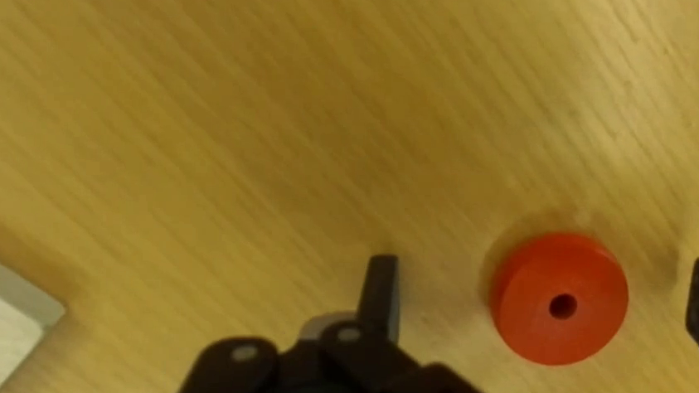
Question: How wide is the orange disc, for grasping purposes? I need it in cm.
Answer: 3.7

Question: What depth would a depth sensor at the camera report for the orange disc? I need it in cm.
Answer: 16.0

